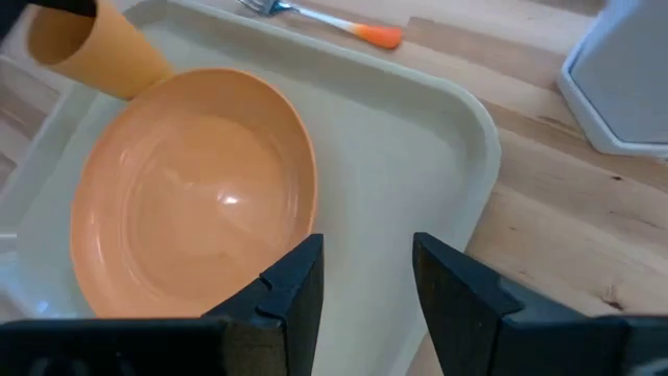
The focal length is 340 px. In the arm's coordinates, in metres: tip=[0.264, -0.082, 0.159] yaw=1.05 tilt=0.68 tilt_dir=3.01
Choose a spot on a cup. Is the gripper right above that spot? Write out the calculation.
Cup: at (94, 48)
Where the gripper would land: (415, 266)
Error right in the image: about -0.239 m
Error up in the image: about 0.172 m
Image right, in the arm's axes = (cos(yaw), sin(yaw)) = (cos(1.05), sin(1.05)) = (0.498, 0.867)
Image up, in the arm's axes = (-sin(yaw), cos(yaw)) = (-0.867, 0.498)
Move = error right * image right + error up * image up = -0.239 * (0.498, 0.867) + 0.172 * (-0.867, 0.498) = (-0.268, -0.122) m
Goal = tip + move = (0.264, -0.082) + (-0.268, -0.122) = (-0.004, -0.204) m
Length of the move = sqrt((-0.268)^2 + (-0.122)^2) = 0.294 m
Lined up (within 0.02 m)? 0.294 >= 0.02, so no
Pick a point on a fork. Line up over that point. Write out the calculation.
Fork: at (381, 36)
Where the gripper would land: (415, 266)
Error right in the image: about -0.019 m
Error up in the image: about 0.212 m
Image right, in the arm's axes = (cos(yaw), sin(yaw)) = (cos(1.05), sin(1.05)) = (0.498, 0.867)
Image up, in the arm's axes = (-sin(yaw), cos(yaw)) = (-0.867, 0.498)
Move = error right * image right + error up * image up = -0.019 * (0.498, 0.867) + 0.212 * (-0.867, 0.498) = (-0.193, 0.089) m
Goal = tip + move = (0.264, -0.082) + (-0.193, 0.089) = (0.071, 0.007) m
Length of the move = sqrt((-0.193)^2 + 0.089^2) = 0.213 m
Lined up before moving (within 0.02 m)? 0.213 >= 0.02, so no
